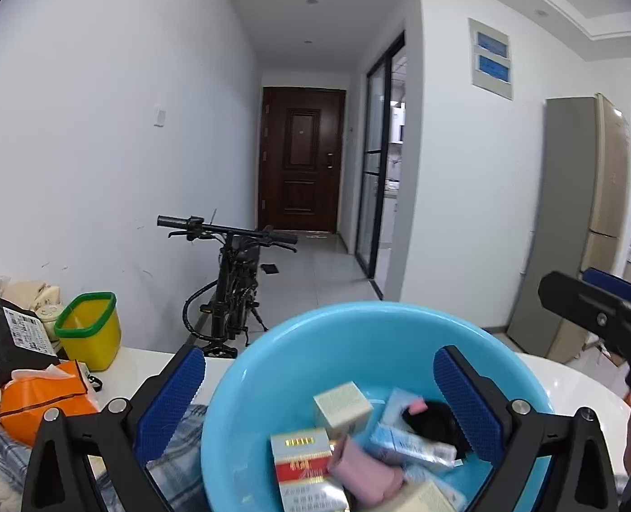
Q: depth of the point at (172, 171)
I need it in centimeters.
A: 119.0 cm
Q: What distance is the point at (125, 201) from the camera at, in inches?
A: 32.2 in
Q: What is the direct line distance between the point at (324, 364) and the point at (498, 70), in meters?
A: 1.836 m
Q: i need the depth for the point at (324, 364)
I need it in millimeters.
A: 281 mm
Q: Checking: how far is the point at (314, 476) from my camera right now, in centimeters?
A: 18.4 cm
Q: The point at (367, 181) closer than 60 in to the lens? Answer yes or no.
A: no
